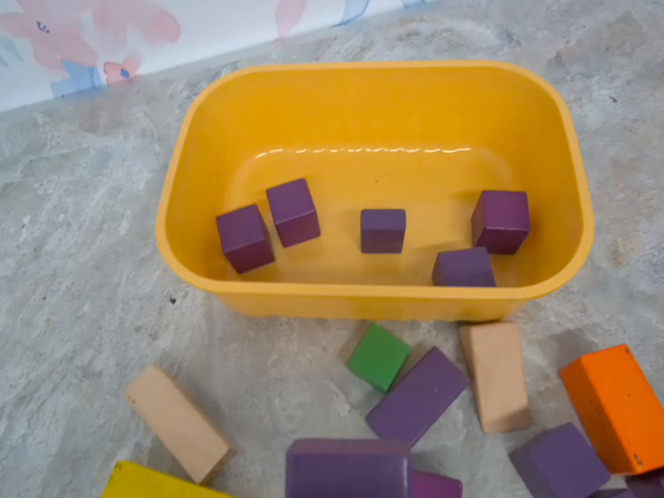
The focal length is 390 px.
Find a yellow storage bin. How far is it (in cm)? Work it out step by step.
Pixel: (376, 304)
Edges: (163, 191), (587, 191)
Span in pixels = 587 - 163 = 424 px
True span ~ 24.2 cm
Distance from the camera = focal length * true span / span in pixels = 390 * 24.2 / 424 = 22.3 cm
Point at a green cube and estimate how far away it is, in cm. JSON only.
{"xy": [378, 357], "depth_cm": 23.6}
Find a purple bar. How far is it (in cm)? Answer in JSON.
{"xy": [346, 489], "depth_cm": 8.4}
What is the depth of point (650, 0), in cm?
36.9
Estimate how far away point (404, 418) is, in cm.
22.2
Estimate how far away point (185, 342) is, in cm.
26.3
